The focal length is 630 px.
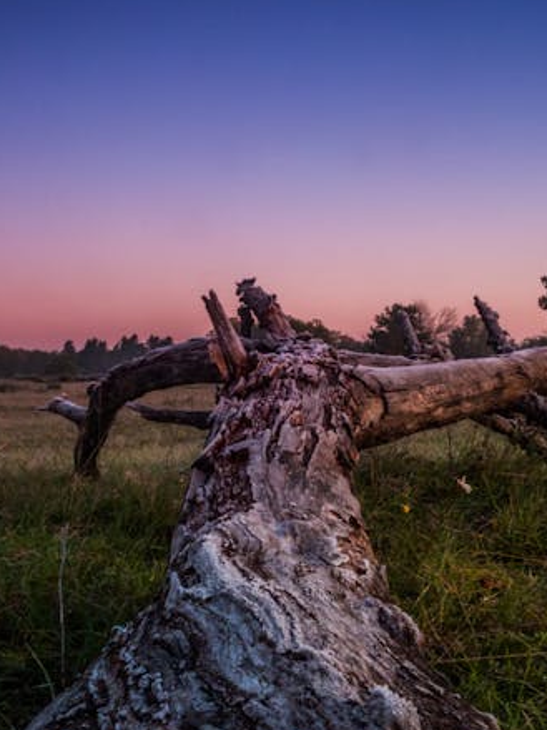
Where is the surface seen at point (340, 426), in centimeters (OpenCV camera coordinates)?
(31, 29, 294)

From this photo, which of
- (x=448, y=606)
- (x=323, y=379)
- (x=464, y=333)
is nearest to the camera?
(x=448, y=606)

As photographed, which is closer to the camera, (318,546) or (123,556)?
(318,546)

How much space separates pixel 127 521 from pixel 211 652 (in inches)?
104

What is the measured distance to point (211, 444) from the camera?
2735 mm

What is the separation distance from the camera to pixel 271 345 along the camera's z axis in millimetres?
4250

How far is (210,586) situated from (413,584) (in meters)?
1.39

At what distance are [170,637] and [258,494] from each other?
863 mm

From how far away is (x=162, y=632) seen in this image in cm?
154

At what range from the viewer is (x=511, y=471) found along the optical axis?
13.6ft

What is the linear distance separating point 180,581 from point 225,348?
5.62 ft

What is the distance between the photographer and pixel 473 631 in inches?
89.4

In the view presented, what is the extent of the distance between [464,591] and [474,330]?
34130 millimetres

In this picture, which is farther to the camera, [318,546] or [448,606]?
[448,606]

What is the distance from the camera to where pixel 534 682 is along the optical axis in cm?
201

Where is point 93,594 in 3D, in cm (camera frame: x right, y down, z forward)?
(-76, 97, 261)

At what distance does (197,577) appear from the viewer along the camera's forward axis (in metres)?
1.71

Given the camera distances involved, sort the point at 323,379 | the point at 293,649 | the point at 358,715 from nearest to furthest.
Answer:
the point at 358,715 → the point at 293,649 → the point at 323,379

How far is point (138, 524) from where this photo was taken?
383 centimetres

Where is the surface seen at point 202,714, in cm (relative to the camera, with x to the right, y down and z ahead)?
(-15, 71, 123)

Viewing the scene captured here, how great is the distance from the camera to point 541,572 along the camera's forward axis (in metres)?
2.99

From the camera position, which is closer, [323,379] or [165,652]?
[165,652]

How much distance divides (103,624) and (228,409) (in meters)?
1.13
